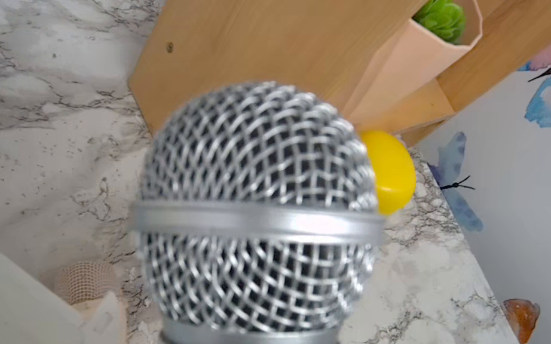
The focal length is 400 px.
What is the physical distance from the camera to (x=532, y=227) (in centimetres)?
58.5

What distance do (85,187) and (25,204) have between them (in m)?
0.048

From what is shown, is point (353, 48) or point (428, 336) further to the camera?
point (428, 336)

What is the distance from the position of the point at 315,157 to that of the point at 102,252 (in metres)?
0.284

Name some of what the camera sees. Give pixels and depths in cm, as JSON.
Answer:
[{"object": "rhinestone microphone", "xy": [251, 211], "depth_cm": 6.1}]

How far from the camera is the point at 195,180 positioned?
6.4cm

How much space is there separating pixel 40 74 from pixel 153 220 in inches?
13.92

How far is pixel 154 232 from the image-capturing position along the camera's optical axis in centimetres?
6.5

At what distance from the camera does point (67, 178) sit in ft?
1.045

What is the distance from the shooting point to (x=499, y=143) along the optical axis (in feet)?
1.989

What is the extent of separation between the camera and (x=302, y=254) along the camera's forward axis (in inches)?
2.50

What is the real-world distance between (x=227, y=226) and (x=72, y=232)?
0.934 feet

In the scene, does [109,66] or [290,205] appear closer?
[290,205]

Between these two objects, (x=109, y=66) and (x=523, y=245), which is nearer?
(x=109, y=66)

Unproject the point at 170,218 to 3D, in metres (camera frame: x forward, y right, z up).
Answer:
(0.063, -0.017, -0.007)

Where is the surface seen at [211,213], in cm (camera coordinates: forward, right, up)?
(6.1, -1.0, -0.6)

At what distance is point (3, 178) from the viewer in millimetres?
291

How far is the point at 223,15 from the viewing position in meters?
0.277
